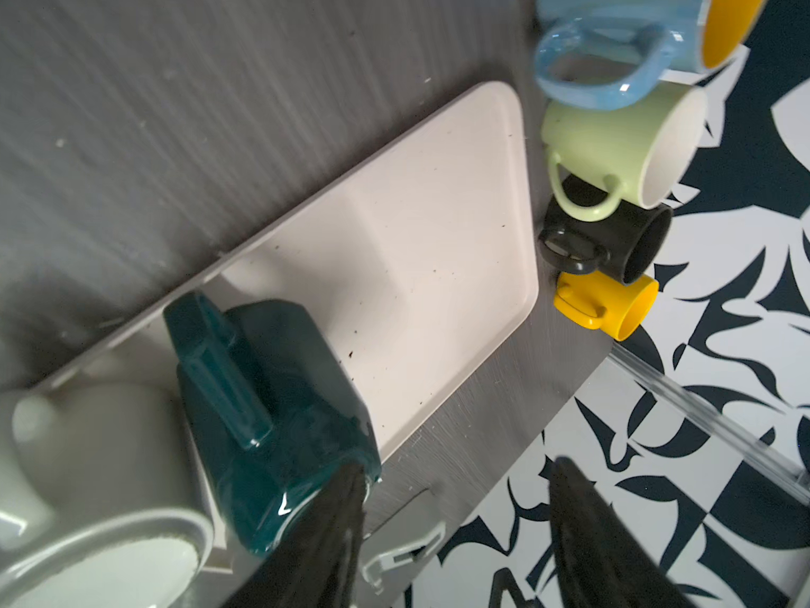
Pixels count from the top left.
### Packing a shelf left to right in the order shown in the photo, does the black mug at (615, 245) go in after or before the white mug at (86, 527)?
After

### The white mug at (86, 527) is not as close as the light green cup at (628, 148) to which side edge of the photo, left or right?
Right

### Which side should I shove the black mug at (615, 245) from, left or right, so it slides out of the frame across the closer side edge?
Left

### If the hand sits mid-frame, which side of it, right or left, has less room to spare because of the light green cup at (628, 148)?
Right

